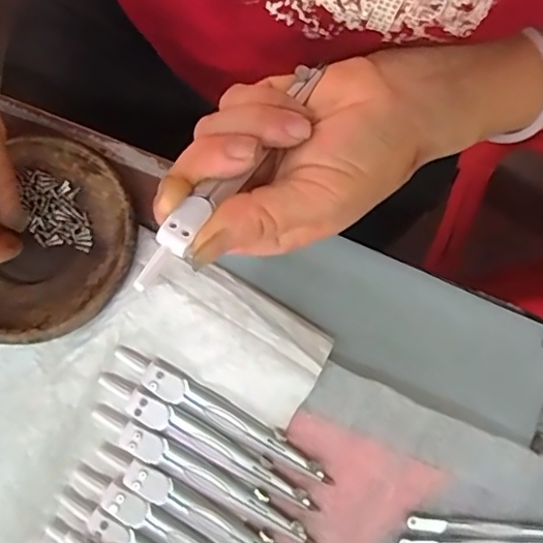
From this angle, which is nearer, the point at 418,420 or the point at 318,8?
the point at 318,8

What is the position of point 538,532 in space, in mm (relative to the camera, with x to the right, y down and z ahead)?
(137, 132, 340)

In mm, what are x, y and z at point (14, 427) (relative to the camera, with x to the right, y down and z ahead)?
(-134, 79, 310)

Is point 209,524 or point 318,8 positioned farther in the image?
point 209,524

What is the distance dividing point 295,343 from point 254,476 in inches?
2.84

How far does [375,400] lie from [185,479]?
0.108m

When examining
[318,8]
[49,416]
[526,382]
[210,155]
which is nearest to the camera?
[210,155]

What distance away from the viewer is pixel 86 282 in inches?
12.57

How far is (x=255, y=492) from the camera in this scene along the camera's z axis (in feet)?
1.072

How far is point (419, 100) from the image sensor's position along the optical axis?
246 millimetres

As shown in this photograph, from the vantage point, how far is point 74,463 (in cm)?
32.2

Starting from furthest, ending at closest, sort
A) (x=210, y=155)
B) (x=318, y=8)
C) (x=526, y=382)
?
(x=526, y=382) > (x=318, y=8) > (x=210, y=155)

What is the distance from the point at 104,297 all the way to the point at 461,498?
216mm

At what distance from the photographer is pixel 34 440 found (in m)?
0.310

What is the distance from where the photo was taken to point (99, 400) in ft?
1.067

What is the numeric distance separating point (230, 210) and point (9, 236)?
0.135 meters

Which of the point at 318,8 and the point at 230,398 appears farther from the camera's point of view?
the point at 230,398

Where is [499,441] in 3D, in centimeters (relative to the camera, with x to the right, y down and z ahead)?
(11.6, 8.5, 33.0)

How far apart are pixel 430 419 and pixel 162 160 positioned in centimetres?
20.4

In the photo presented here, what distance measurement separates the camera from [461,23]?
0.242 m

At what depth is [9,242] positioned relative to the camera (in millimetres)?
288

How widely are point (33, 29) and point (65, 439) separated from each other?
1.045 feet

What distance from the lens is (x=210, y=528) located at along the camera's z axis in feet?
1.061
